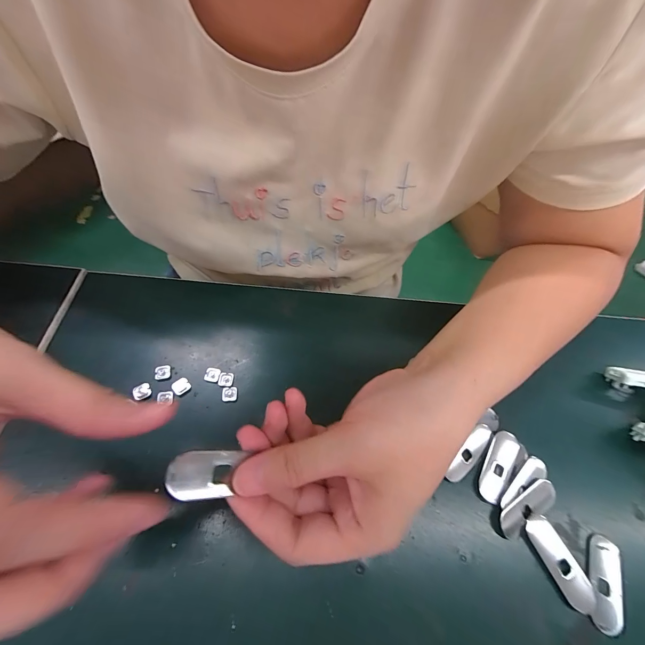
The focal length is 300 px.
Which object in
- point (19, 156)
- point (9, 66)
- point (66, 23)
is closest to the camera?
point (66, 23)

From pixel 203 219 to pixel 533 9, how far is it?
0.700 ft

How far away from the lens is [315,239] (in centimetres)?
24.1

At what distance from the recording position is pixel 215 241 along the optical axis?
0.234 meters

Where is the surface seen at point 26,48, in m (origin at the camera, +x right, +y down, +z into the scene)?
(-0.155, -0.143, 0.159)

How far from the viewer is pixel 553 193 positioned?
0.209 meters

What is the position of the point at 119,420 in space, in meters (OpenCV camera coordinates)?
(-0.082, 0.040, 0.123)

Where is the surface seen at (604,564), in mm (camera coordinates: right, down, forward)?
(178, 153, 192)

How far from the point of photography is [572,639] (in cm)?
17.4

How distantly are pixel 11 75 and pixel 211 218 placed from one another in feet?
0.390

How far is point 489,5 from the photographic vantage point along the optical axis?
143 mm

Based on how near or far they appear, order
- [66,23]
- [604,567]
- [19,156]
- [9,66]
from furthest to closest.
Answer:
[19,156] > [604,567] > [9,66] > [66,23]

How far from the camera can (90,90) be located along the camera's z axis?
15.4 cm

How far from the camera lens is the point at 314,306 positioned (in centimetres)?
32.5

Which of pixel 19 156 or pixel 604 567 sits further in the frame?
pixel 19 156

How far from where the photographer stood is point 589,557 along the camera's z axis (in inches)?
7.65

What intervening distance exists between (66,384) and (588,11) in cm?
28.4

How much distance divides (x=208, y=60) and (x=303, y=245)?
123mm

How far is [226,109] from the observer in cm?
17.6

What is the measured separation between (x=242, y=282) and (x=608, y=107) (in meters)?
0.288

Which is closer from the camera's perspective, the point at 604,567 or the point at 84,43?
the point at 84,43

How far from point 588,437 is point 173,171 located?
36.8 cm

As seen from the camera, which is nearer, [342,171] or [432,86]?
[432,86]
